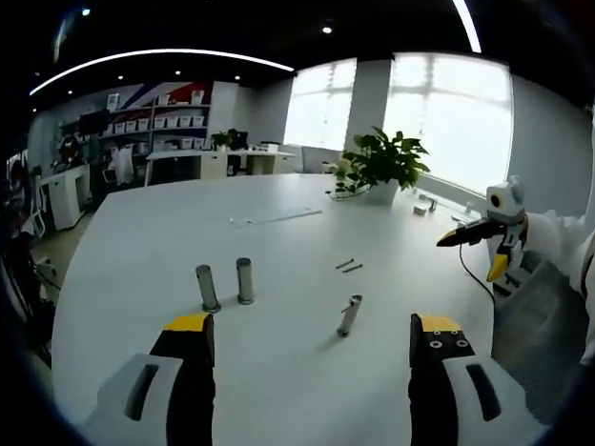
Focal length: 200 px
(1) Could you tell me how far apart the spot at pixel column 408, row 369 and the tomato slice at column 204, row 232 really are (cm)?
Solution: No tomato slice in view, so I can't say.
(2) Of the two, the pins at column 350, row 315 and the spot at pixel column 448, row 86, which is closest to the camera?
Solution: The pins at column 350, row 315, it seems.
